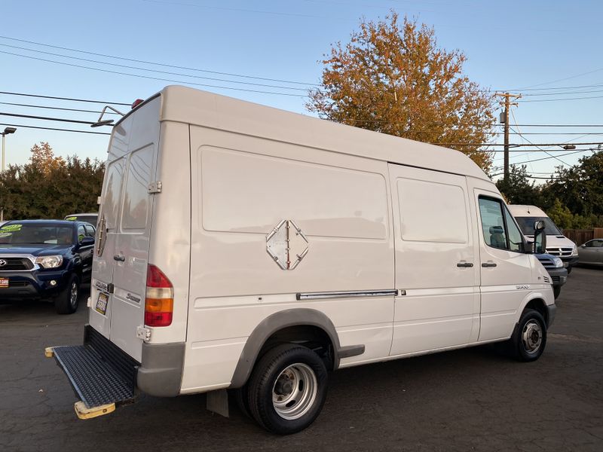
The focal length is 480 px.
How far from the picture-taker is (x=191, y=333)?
3406mm

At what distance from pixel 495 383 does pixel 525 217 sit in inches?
446

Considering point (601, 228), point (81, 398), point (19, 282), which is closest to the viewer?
point (81, 398)

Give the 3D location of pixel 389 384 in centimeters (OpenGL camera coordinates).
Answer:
(96, -173, -526)

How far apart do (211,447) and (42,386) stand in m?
2.33

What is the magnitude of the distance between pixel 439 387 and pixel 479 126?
73.0ft

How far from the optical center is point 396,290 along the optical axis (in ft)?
15.1

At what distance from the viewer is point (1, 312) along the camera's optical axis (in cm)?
923

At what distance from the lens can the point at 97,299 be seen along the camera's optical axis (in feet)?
14.6

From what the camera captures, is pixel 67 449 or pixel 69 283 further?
pixel 69 283

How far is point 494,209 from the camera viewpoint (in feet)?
19.4

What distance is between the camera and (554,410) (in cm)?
461

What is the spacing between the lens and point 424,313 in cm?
487

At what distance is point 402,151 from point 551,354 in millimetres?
3994

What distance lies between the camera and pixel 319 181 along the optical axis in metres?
4.17

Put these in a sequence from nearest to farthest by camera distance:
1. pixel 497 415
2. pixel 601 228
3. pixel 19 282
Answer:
1. pixel 497 415
2. pixel 19 282
3. pixel 601 228

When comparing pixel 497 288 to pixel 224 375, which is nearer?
pixel 224 375

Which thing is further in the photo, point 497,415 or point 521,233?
point 521,233

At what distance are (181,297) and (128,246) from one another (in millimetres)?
785

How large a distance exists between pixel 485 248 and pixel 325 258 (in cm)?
240

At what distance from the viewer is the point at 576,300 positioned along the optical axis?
469 inches

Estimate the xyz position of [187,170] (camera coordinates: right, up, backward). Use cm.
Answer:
(-82, 40, -346)

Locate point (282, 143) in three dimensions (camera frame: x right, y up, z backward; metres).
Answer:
(-0.16, 0.68, -3.98)
